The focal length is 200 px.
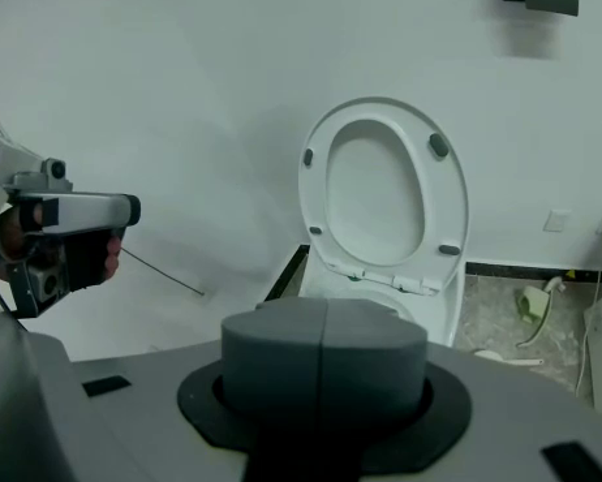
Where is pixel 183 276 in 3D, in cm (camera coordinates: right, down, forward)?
(-47.4, 14.4, 74.0)

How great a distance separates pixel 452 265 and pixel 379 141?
0.919 feet

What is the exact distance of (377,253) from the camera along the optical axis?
1.454ft

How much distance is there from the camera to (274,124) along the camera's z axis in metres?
0.742

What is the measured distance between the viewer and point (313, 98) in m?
0.580

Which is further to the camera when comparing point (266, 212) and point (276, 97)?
point (266, 212)

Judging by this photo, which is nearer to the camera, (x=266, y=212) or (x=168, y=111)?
(x=168, y=111)

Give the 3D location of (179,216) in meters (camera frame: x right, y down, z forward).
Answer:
(-0.482, -0.091, 0.724)

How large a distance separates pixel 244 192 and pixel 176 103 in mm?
499

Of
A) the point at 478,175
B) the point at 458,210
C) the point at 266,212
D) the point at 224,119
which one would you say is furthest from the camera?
the point at 266,212

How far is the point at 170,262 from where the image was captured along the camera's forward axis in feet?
2.304

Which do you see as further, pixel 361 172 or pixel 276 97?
pixel 276 97

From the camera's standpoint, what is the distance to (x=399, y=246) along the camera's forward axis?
1.326 feet

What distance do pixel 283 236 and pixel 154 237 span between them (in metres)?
0.669

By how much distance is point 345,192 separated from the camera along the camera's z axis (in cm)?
42.6

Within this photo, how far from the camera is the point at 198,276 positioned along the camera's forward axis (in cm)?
79.1

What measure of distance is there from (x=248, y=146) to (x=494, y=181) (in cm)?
101.9

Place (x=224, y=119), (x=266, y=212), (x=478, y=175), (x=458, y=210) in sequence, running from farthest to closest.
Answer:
(x=266, y=212), (x=224, y=119), (x=478, y=175), (x=458, y=210)

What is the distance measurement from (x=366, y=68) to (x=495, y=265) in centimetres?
91.7

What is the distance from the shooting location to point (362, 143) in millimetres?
344

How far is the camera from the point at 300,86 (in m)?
0.571

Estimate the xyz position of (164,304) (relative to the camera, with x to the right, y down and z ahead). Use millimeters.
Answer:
(-528, 242, 680)

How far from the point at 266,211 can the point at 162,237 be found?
0.531 metres
